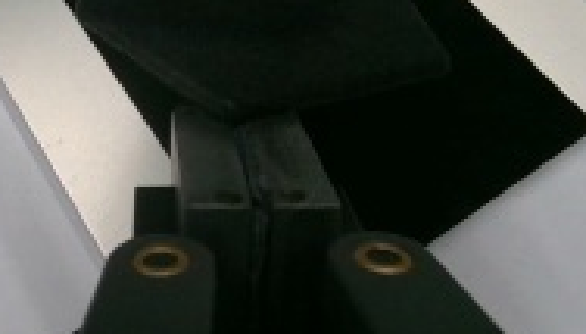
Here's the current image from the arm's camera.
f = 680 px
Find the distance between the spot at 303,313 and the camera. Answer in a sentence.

The depth is 8.1 cm.

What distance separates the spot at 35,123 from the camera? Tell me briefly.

18.4 cm or so.

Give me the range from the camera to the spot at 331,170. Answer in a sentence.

I'd say 18.8 cm.

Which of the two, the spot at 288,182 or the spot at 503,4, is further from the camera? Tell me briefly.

The spot at 503,4.

